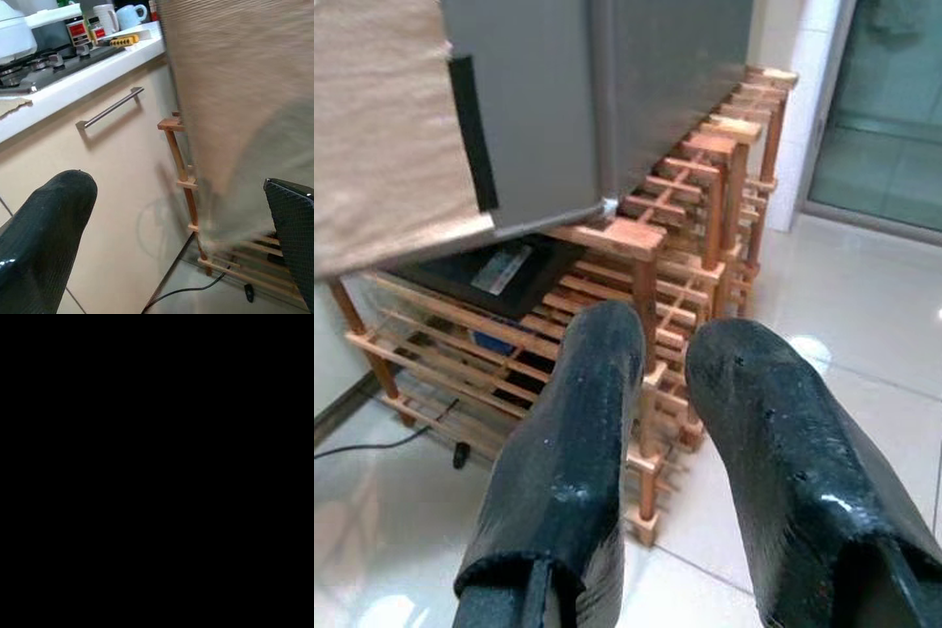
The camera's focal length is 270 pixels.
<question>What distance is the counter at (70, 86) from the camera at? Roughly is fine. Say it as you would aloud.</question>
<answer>Forty-eight centimetres.</answer>
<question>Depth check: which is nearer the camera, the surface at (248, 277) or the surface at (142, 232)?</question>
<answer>The surface at (142, 232).</answer>
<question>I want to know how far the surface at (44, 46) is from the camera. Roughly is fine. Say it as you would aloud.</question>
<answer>Eighty-six centimetres.</answer>
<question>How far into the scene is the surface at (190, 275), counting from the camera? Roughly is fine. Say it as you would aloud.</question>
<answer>Ninety-four centimetres.</answer>
